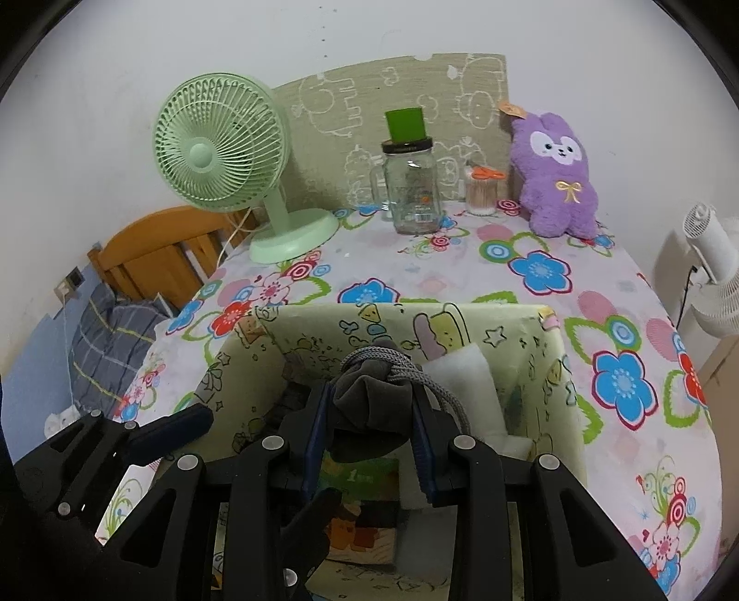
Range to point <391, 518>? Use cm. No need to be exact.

13 cm

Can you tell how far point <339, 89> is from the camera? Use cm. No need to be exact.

38 cm

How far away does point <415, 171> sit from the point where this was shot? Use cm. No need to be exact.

35 cm

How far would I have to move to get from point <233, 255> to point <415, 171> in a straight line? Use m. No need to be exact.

0.37 m

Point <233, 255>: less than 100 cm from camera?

yes

